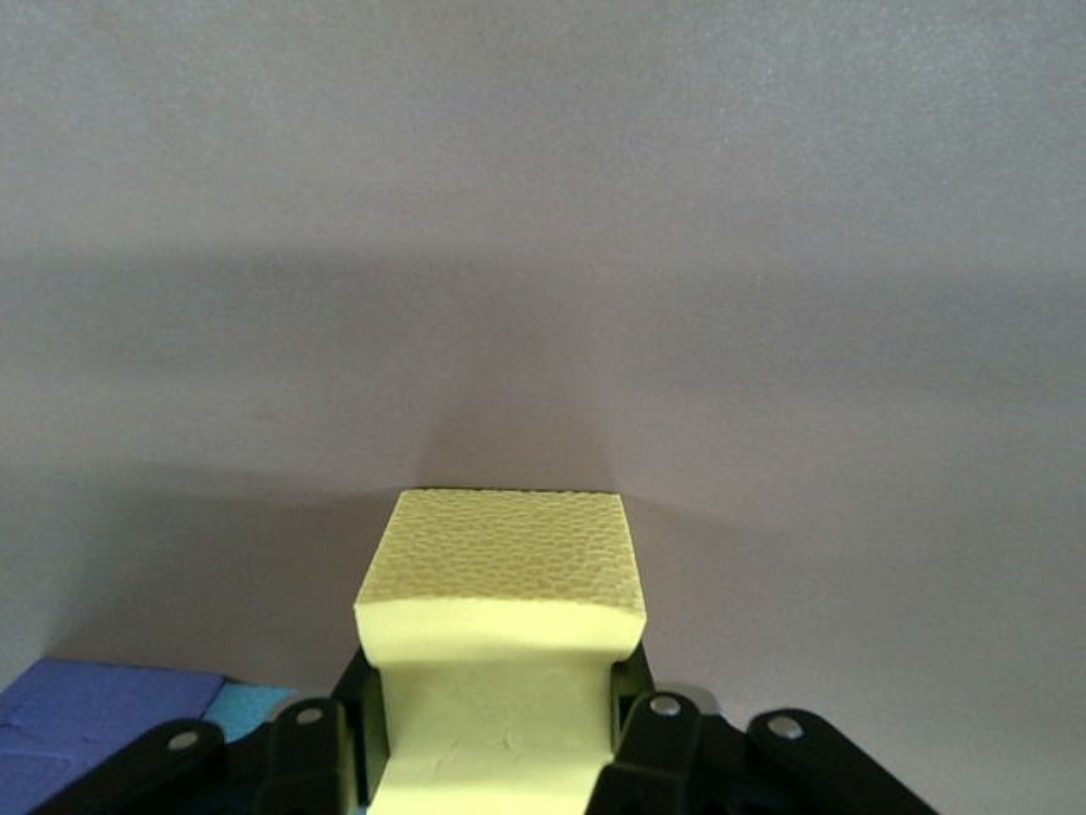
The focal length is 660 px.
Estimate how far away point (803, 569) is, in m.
0.194
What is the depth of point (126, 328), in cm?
17.4
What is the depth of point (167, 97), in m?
0.156
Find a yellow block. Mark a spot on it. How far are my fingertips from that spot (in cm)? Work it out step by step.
Where the fingertips would meet: pixel (503, 649), depth ≈ 16.4 cm
Yellow block: pixel (499, 607), depth ≈ 12.6 cm
Forward = object depth − fingertip depth = 12.6 − 16.4 = -3.8 cm
Right of the fingertips ≈ 0.2 cm
Down from the fingertips ≈ -2.2 cm
Distance = √(forward² + right² + down²) = √((-3.8)² + 0.2² + (-2.2)²) = 4.4 cm
